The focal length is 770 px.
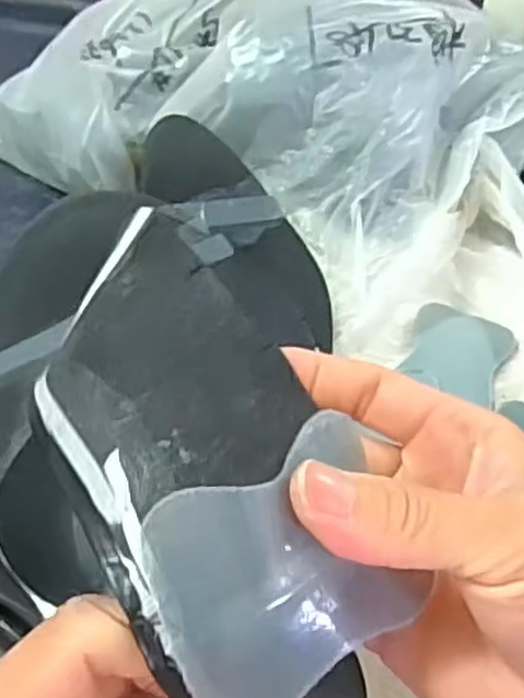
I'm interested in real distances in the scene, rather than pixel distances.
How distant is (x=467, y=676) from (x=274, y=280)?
0.30 metres

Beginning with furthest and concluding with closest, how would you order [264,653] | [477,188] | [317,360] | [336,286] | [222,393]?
[477,188], [336,286], [317,360], [222,393], [264,653]

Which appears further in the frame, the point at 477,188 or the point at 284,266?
the point at 477,188

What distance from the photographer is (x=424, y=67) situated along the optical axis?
1.568 feet

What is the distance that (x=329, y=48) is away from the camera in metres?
0.47

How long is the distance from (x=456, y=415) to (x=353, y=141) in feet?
0.92

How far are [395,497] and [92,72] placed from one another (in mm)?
414

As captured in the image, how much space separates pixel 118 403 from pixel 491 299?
1.039 ft

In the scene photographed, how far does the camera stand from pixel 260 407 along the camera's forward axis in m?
0.20

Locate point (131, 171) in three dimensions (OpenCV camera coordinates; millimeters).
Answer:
(-82, -111, 519)

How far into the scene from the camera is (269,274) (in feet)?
1.49

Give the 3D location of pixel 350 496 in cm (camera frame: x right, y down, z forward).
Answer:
(2.0, 3.4, 17.3)

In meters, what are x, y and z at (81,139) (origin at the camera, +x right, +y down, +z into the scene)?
(-0.109, -0.125, 0.498)

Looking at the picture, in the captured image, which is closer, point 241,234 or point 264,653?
point 264,653

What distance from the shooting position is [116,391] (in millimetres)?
211

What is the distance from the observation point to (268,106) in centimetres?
48.2

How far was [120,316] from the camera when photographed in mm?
237

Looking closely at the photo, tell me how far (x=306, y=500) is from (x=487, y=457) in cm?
6.0

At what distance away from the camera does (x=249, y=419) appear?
20.0cm

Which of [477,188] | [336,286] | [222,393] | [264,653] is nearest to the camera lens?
[264,653]

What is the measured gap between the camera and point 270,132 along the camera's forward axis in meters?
0.49

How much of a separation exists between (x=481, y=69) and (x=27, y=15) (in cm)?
39.7
